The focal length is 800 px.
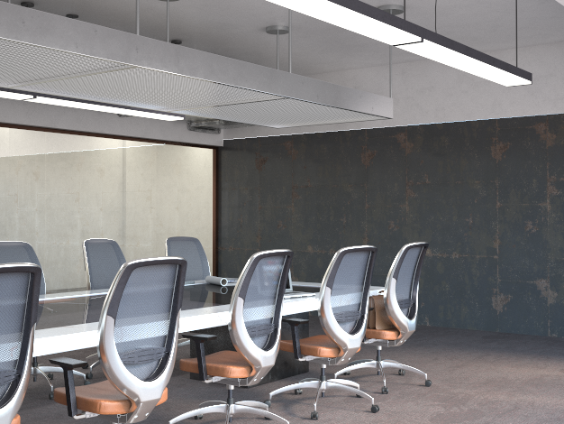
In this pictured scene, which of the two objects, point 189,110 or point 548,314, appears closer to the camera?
point 189,110

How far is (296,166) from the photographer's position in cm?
1129

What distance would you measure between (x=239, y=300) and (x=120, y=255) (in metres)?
2.91

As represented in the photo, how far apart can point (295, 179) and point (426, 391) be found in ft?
17.8

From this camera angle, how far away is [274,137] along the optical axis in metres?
11.5

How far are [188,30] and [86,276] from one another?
2.98 meters

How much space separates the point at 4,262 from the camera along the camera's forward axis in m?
6.37

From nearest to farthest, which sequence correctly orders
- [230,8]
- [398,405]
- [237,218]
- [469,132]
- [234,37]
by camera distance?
1. [398,405]
2. [230,8]
3. [234,37]
4. [469,132]
5. [237,218]

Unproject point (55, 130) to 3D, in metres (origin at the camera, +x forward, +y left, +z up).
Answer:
(9.71, 2.77, 1.00)

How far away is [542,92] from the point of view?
925 cm

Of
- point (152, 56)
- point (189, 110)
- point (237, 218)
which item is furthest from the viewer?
point (237, 218)

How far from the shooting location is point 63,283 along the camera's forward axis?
32.3 feet

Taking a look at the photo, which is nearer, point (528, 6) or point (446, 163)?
point (528, 6)

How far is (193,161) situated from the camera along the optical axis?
11.7 m

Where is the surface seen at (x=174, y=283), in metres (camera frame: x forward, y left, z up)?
(4.13, 0.56, -0.37)

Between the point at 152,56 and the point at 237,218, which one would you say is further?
the point at 237,218

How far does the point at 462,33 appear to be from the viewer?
8682 mm

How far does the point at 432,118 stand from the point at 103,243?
4724 millimetres

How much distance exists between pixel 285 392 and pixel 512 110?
16.3 ft

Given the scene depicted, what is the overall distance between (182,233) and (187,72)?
643cm

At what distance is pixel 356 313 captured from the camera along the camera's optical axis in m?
5.65

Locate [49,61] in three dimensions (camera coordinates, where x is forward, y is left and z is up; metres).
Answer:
(4.89, 1.43, 0.92)

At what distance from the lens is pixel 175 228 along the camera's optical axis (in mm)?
11435
